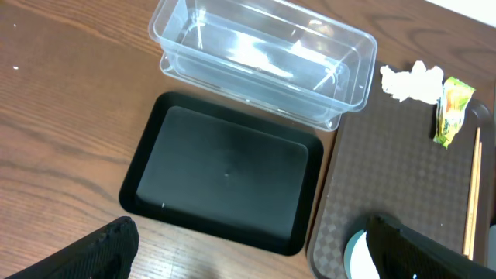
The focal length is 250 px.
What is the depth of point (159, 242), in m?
0.366
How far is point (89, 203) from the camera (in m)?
0.367
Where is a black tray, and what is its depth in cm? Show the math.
Location: (222, 175)
Opposite edges: (137, 148), (313, 197)
Size in the image = sqrt((313 - 137)^2 + (197 - 148)^2) = 183 px
Physical size: about 28.2 cm
Depth = focal length * physical size / size in the image = 250 * 28.2 / 183 = 38.5 cm
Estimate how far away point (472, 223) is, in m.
0.436
